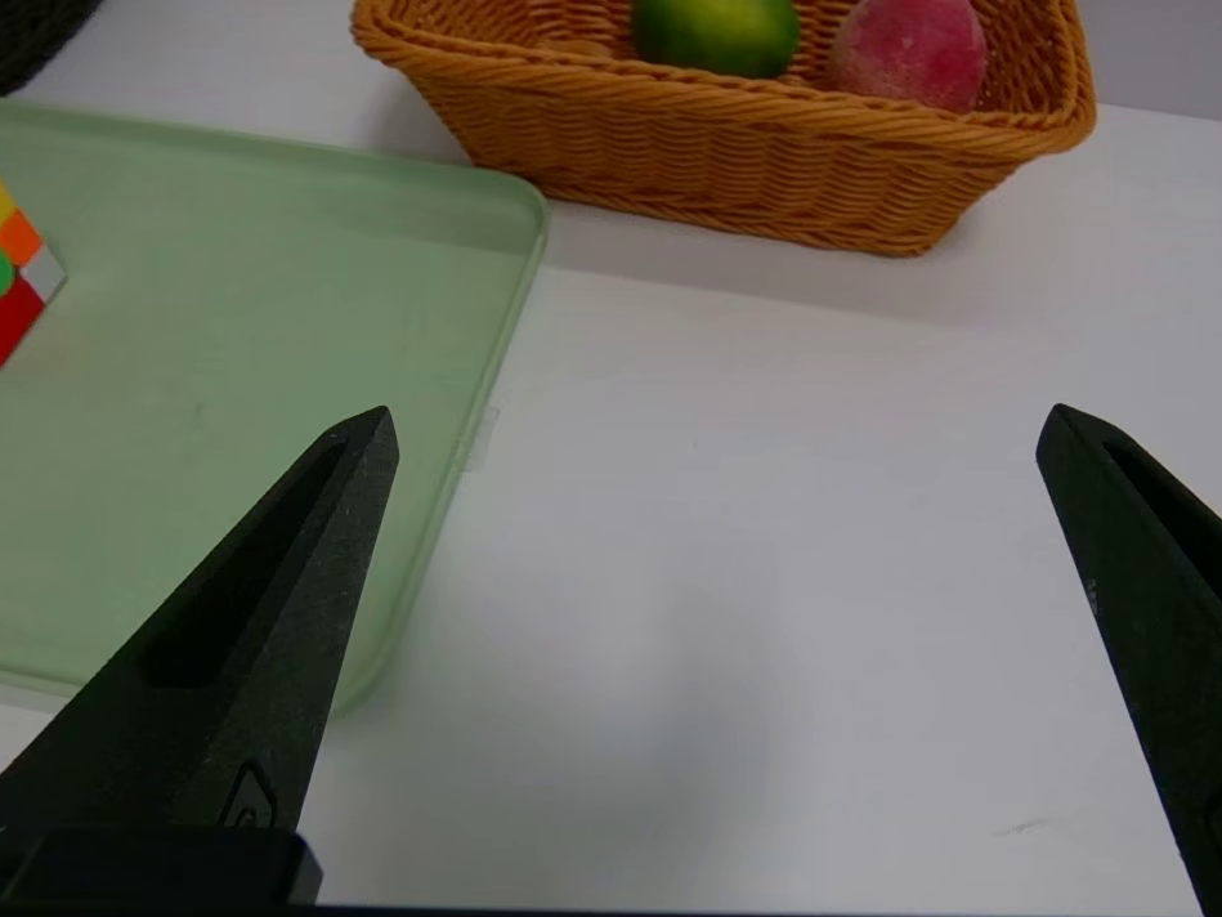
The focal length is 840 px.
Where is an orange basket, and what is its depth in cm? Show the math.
Position in the image: (782, 159)
Edges: (447, 127), (1092, 127)
Size in the image = 1092 − 447 = 645 px
Real size ≈ 25.9 cm
Distance from the camera = focal length × real size / size in the image = 840 × 25.9 / 645 = 33.7 cm
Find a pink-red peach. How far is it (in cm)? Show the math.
Position in the image: (908, 53)
Edges: (832, 56), (985, 56)
Size in the image = 985 − 832 = 153 px
Real size ≈ 6.6 cm
Distance from the camera = focal length × real size / size in the image = 840 × 6.6 / 153 = 36.2 cm
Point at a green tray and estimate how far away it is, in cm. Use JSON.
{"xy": [301, 274], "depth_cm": 35.9}
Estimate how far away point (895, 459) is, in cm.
32.0
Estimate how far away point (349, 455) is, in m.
0.105
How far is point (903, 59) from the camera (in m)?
0.359
